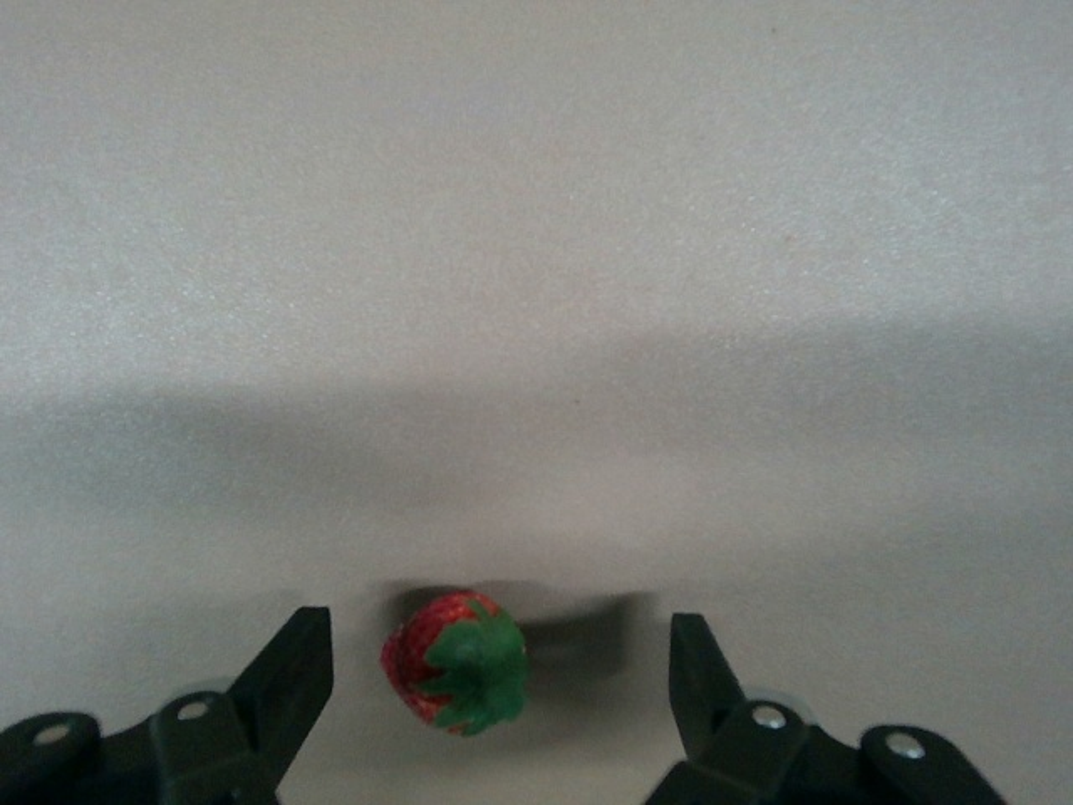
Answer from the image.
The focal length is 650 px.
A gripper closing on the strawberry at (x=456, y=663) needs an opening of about 2.9 centimetres.
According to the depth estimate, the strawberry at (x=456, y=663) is 14.0 centimetres from the camera.
